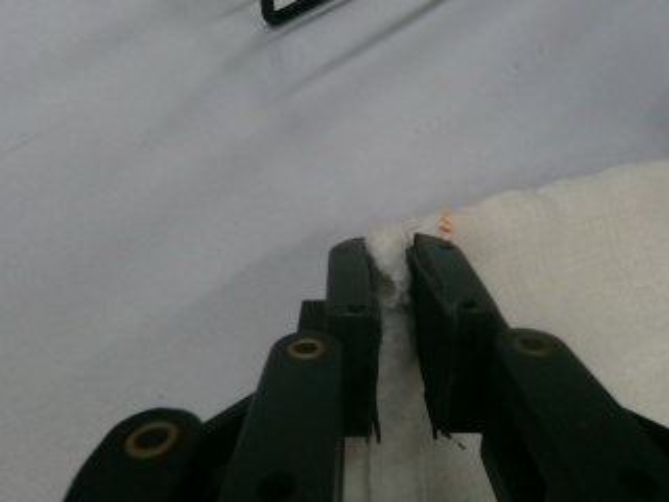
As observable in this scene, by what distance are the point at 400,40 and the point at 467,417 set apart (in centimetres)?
13.2

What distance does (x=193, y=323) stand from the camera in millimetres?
109

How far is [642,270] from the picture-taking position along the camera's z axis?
100 millimetres

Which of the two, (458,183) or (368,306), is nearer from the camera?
(368,306)

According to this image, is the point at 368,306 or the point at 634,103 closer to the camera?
the point at 368,306

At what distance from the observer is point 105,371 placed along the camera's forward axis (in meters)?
0.10

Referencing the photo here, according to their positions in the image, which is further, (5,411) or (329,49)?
(329,49)

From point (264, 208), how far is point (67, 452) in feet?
0.23

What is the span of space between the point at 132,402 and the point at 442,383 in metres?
0.07

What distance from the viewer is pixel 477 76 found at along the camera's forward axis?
15.6 cm

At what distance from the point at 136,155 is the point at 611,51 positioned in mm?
175

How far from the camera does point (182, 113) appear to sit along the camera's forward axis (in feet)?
0.44

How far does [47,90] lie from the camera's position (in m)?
0.13

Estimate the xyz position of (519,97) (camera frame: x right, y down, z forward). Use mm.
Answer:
(64, -53, 154)

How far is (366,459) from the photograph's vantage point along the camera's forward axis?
0.272 ft

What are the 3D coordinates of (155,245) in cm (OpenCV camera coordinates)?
(-4.5, -0.1, 11.6)

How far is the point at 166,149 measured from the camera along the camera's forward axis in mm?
128
